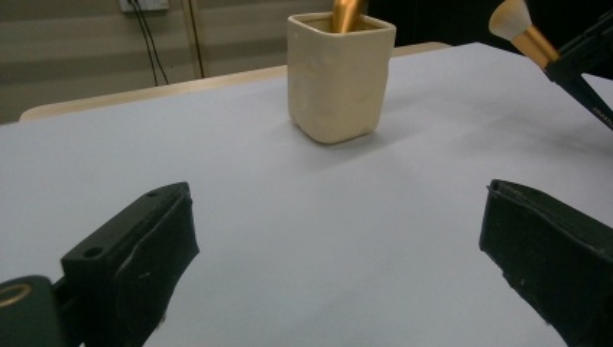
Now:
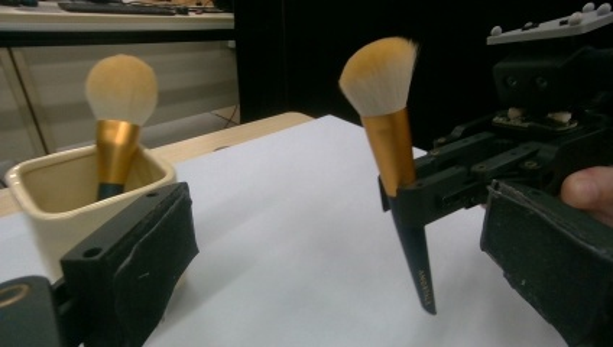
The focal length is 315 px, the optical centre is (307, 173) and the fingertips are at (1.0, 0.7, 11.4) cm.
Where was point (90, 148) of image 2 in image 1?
[325, 14]
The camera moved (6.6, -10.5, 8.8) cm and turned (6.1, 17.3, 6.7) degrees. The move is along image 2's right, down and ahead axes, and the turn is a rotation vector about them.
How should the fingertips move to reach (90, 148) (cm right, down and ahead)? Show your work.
Match in image 1: (325, 14)
Lens distortion: small
With the camera's turn undone = (325, 14) rotated by (-6.1, -17.3, -6.7) degrees = (213, 54)
Shift in x = 213 - 90 = 123 px
Pixels from centre = 213 - 307 = -94 px
Depth = (focal length * move right - pixels from centre * move ahead) / shift = (315 * 6.6 - (-94) * 8.8) / 123 = (2079 - (-827.2)) / 123 = 2906.2 / 123 = 23.6 cm
Right of the camera ~ -16.4 cm
Down from the camera ~ -1.9 cm
Offset = (right, down, depth) - fingertips = (-16.4, -1.9, 23.6) - (1.0, 0.7, 11.4) = (-17.4, -2.6, 12.2) cm
If I closed now, would that point be between the fingertips? no
